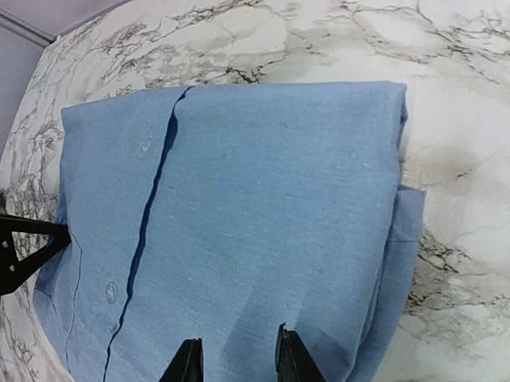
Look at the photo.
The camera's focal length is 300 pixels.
Input: How far should I advance the hand so its fingertips are level with the blue cloth at 231,212?
Output: About 8.1 centimeters, forward only.
Input: camera image wise should i go up or down to be aiming at the blue cloth at 231,212
Output: In the picture, up.
